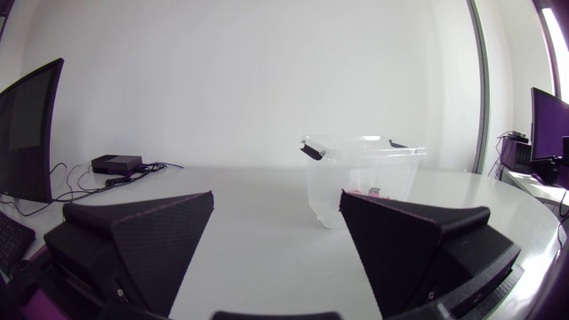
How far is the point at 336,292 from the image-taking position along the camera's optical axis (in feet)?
0.741

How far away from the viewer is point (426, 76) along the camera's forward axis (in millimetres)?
782

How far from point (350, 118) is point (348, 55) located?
27.1cm

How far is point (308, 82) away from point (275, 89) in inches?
5.42

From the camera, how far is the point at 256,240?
0.360 metres

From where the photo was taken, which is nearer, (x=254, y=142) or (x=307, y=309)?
(x=307, y=309)

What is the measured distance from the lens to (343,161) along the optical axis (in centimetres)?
34.3

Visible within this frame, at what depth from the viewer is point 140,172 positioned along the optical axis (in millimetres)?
687

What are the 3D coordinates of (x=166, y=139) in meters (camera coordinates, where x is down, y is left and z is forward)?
(-0.025, 0.471, 0.778)

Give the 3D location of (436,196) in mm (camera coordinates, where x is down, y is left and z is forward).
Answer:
(168, -530, 493)

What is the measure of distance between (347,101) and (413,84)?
395 mm

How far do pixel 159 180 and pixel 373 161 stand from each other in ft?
2.234

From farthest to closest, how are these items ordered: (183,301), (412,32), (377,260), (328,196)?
1. (412,32)
2. (328,196)
3. (183,301)
4. (377,260)

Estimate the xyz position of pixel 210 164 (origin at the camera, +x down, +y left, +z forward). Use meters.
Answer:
(0.080, 0.276, 0.810)

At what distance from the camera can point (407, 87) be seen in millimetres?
789

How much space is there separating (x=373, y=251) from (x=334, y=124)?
2.543 ft

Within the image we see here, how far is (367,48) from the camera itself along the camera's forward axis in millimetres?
746

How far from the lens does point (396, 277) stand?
0.167 ft

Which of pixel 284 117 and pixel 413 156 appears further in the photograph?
pixel 284 117

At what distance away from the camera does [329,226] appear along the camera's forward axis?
15.76 inches

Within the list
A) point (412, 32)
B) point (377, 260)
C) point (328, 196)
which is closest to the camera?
point (377, 260)

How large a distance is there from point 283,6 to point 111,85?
875 millimetres
